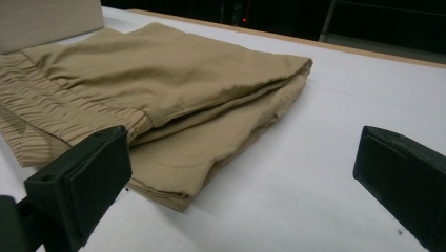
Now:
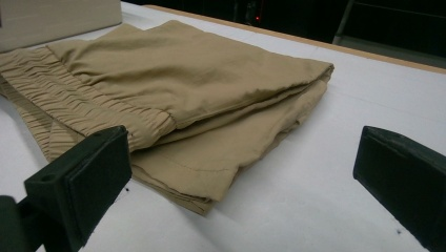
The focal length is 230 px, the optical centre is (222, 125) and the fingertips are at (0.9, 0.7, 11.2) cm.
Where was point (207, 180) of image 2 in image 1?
[183, 175]
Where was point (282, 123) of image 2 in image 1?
[259, 117]
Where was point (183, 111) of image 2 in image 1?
[159, 109]
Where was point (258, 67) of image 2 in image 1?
[238, 65]
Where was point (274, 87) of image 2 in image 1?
[251, 83]
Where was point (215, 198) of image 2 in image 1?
[189, 193]
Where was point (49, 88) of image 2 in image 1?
[25, 93]
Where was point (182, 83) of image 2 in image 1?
[162, 83]
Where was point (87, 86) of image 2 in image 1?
[65, 90]
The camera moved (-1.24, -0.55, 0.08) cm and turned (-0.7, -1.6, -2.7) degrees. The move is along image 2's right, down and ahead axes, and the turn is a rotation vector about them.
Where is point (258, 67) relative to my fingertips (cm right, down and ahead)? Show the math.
In image 1: (238, 65)
Lens distortion: small
Corrected for the turn = (238, 65) rotated by (0.7, 1.6, 2.7) degrees = (247, 63)
Parallax in x = 247 − 258 = -11 px
Pixels from centre = 247 − 222 = 25 px
Depth = (focal length × move right − pixels from centre × move ahead) / parallax = (230 × (-1.24) − 25 × 0.08) / (-11) = (-285.2 − 2) / (-11) = -287.2 / (-11) = 26.1 cm
Right of the camera = (x − centre x) × depth / focal length = (258 − 222) × 26.1 / 230 = 4.1 cm
Down from the camera = (y − centre y) × depth / focal length = (67 − 125) × 26.1 / 230 = -6.6 cm
From the fingertips = (right, down, depth) − fingertips = (4.1, -6.6, 26.1) − (0.9, 0.7, 11.2) = (3.2, -7.3, 14.9) cm
Between the fingers? no
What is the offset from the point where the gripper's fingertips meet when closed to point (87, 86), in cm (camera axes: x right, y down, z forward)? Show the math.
In image 1: (65, 90)
Lens distortion: small, but the point shifts too little to triangulate reliably
Depth by eye ≈ 22.7 cm
Right of the camera ≈ -13.5 cm
Down from the camera ≈ -3.9 cm
From the fingertips = (right, down, depth) − fingertips = (-13.5, -3.9, 22.7) − (0.9, 0.7, 11.2) = (-14.4, -4.6, 11.5) cm
Between the fingers? no
